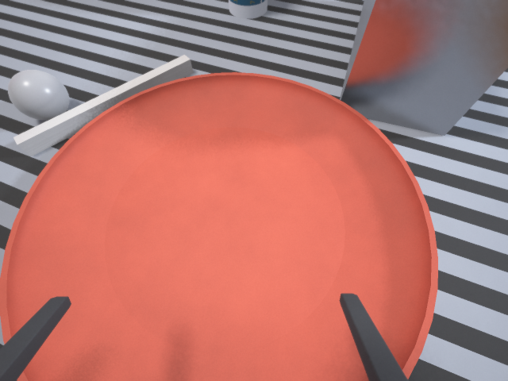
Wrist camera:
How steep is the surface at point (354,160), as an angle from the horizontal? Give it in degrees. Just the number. 17
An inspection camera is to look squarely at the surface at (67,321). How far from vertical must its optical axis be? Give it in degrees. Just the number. 19
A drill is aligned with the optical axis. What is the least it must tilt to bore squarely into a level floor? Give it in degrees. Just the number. 30
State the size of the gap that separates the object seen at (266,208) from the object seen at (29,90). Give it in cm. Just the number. 5
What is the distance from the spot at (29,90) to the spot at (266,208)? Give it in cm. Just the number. 22
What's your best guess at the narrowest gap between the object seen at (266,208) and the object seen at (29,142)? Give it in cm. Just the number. 2
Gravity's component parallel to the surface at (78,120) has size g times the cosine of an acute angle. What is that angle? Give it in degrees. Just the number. 1
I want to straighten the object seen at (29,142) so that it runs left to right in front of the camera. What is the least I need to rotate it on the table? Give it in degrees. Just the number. 41
